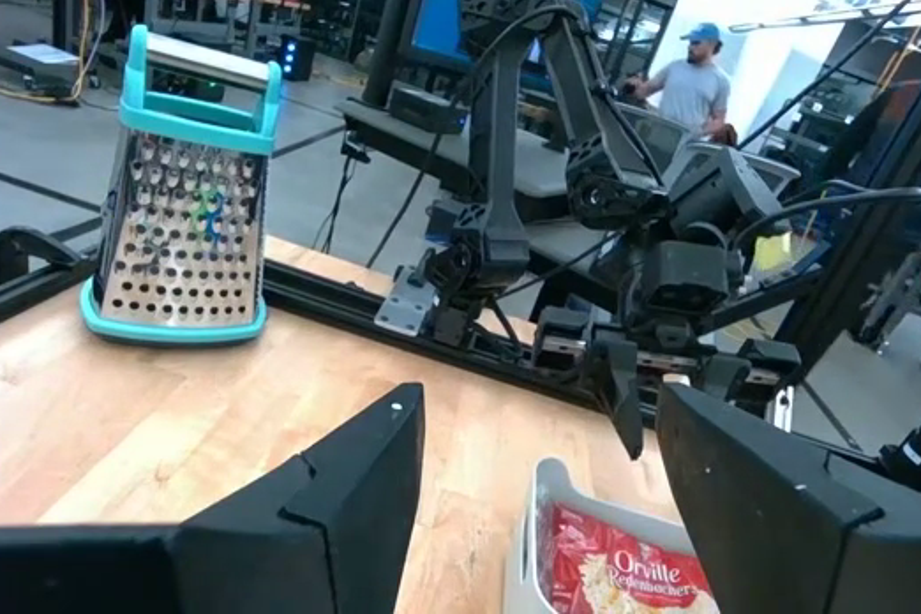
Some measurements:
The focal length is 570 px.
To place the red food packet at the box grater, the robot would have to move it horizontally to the left in the image.
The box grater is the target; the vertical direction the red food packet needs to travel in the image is up.
